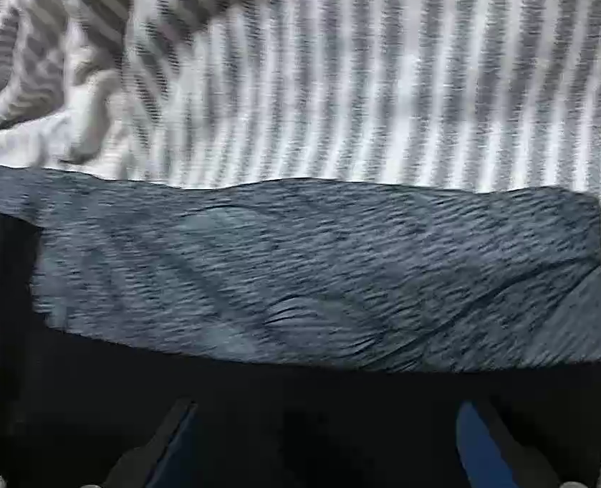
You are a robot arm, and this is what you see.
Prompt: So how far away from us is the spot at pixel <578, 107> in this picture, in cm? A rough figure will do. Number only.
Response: 16

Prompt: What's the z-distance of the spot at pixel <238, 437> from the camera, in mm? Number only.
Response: 159

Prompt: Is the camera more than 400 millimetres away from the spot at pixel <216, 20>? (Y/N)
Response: N.

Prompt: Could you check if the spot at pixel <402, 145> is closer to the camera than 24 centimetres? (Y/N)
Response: Y.

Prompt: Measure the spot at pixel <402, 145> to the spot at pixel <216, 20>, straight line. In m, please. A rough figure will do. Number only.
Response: 0.11

